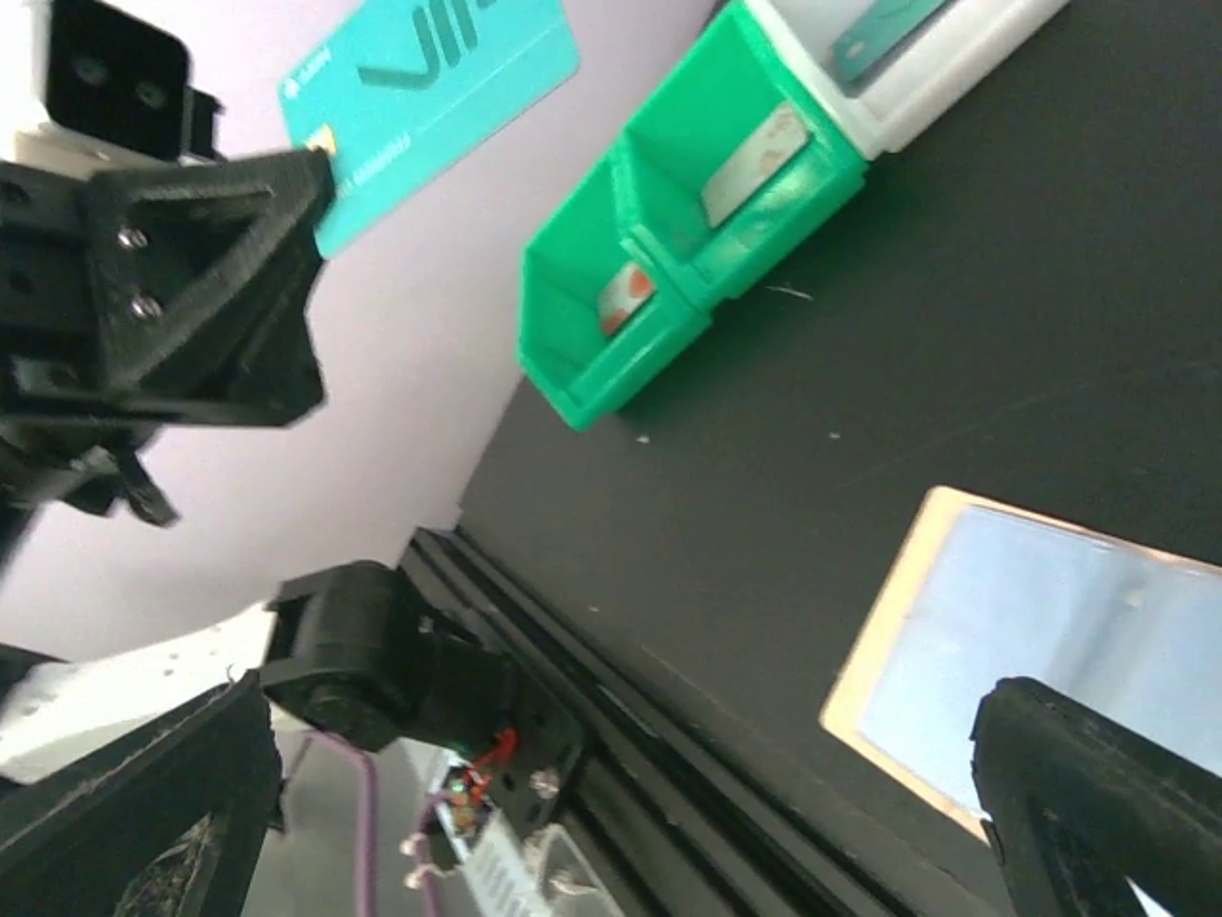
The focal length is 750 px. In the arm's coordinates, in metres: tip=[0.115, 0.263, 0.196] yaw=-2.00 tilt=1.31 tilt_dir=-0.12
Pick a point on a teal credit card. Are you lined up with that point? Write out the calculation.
Teal credit card: at (417, 81)
Spot straight below the gripper: below the image
Error right in the image ≈ -0.014 m
Error up in the image ≈ 0.140 m
Image right, in the arm's axes = (cos(yaw), sin(yaw)) = (cos(-2.00), sin(-2.00)) = (-0.416, -0.909)
Image up, in the arm's axes = (-sin(yaw), cos(yaw)) = (0.909, -0.416)
Move = error right × image right + error up × image up = -0.014 × (-0.416, -0.909) + 0.140 × (0.909, -0.416) = (0.133, -0.046) m
Target = tip + move = (0.115, 0.263) + (0.133, -0.046) = (0.248, 0.217) m
Distance to move = √(0.133² + (-0.046)²) = 0.141 m
Lined up (within 0.02 m)? 0.141 ≥ 0.02, so no
